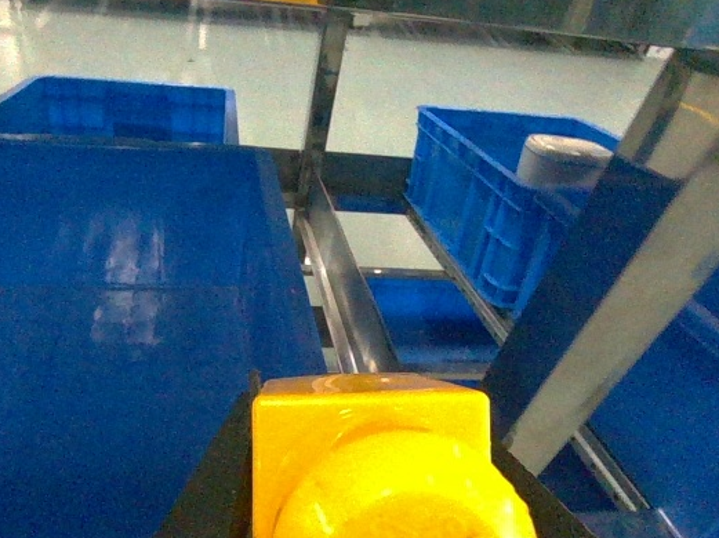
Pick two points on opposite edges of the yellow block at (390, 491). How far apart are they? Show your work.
Real span: about 3.1 cm
Edges: (253, 491), (515, 491)
Apparent span = 515 - 253 = 262 px
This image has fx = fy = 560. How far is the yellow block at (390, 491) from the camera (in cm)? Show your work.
Depth = focal length * real span / apparent span = 560 * 3.1 / 262 = 6.6 cm
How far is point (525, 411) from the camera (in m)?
0.276
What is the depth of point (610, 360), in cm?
25.3
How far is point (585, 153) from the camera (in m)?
0.865
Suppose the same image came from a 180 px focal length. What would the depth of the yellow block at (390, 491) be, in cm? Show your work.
Depth = focal length * real span / apparent span = 180 * 3.1 / 262 = 2.1 cm
